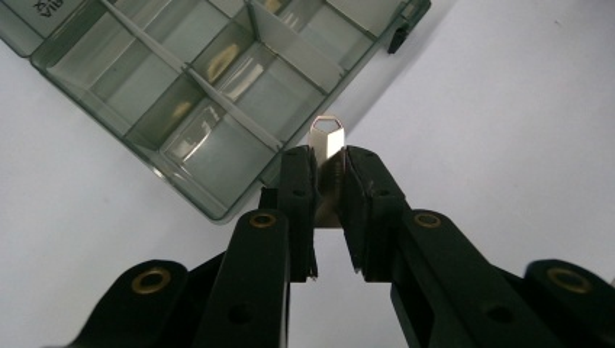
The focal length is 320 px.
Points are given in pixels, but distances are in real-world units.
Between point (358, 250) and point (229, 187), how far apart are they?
125 millimetres

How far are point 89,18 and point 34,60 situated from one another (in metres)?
0.036

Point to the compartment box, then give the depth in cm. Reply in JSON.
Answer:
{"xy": [145, 94], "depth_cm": 19.7}

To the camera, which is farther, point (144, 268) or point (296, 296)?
point (296, 296)

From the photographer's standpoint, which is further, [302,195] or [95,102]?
[95,102]

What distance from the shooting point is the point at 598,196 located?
195mm

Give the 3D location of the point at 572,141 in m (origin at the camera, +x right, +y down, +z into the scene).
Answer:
(0.170, -0.020, 0.199)

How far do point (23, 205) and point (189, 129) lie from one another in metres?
0.109

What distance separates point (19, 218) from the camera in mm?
188

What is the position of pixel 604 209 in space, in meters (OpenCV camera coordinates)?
(0.185, 0.022, 0.194)

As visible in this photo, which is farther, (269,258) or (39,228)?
(39,228)

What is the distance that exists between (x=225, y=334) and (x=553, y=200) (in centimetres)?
22.2

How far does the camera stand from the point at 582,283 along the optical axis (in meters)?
0.057

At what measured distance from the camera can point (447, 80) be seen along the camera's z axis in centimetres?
20.2

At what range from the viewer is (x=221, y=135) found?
195 millimetres

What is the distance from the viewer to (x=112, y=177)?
192 millimetres

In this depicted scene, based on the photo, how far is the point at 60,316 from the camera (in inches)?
7.08

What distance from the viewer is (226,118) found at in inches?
7.73
